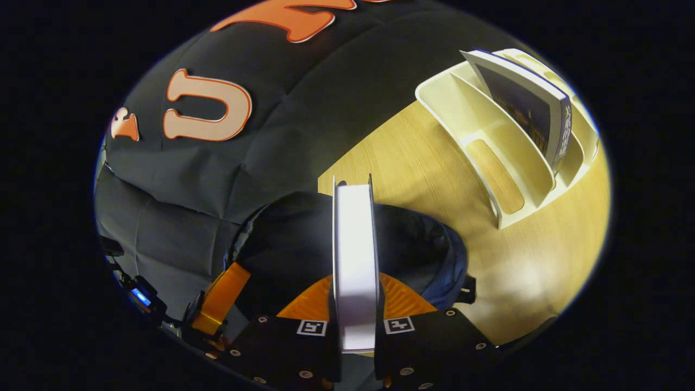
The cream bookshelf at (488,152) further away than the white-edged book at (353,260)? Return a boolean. true
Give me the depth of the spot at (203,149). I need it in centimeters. 42.0 centimeters
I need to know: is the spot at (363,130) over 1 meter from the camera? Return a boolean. false
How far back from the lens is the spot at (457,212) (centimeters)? 28.3 centimeters
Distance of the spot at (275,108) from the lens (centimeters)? 37.6 centimeters
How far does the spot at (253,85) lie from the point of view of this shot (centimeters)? 28.3 centimeters
